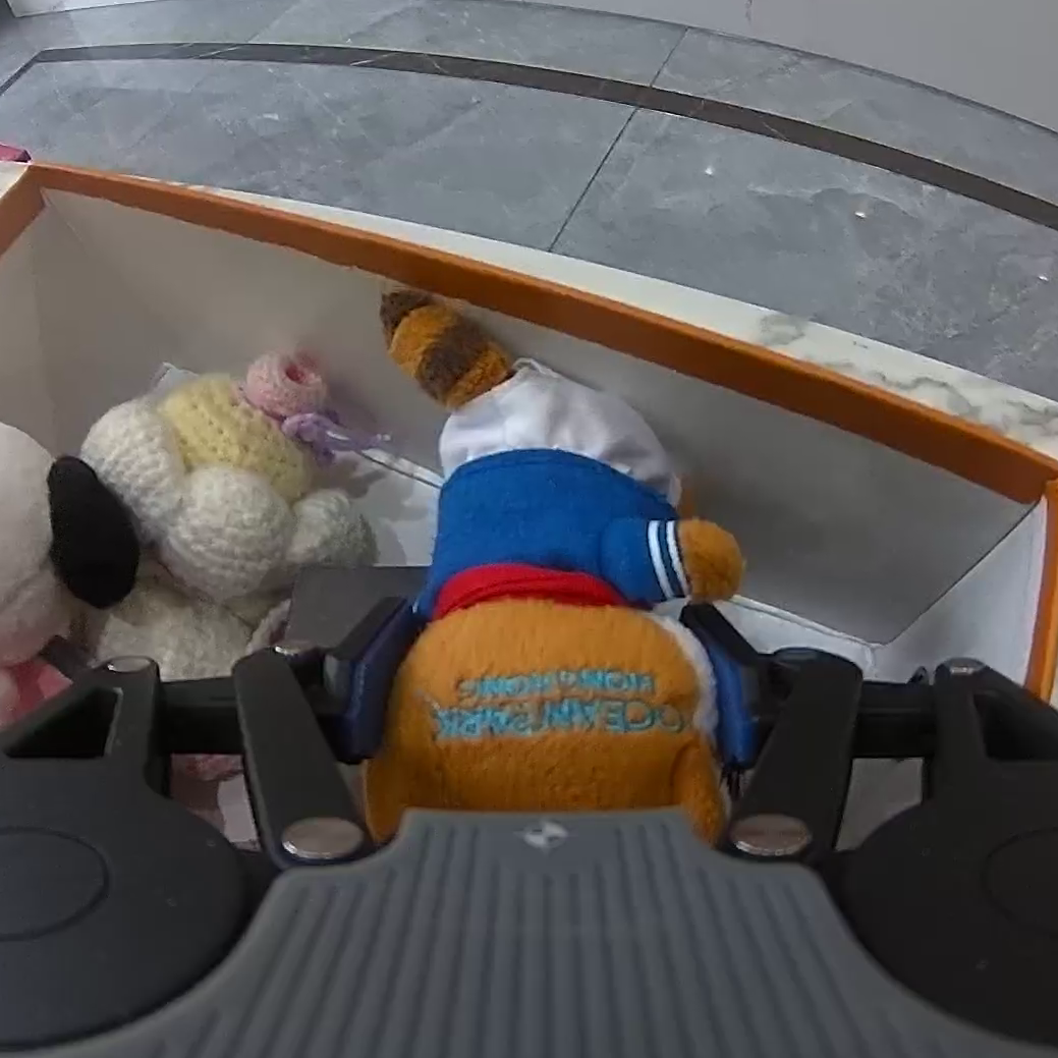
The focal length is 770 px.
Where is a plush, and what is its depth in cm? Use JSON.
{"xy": [542, 689], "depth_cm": 9.5}
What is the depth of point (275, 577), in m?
0.196
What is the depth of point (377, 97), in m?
1.109
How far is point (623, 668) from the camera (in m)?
0.097
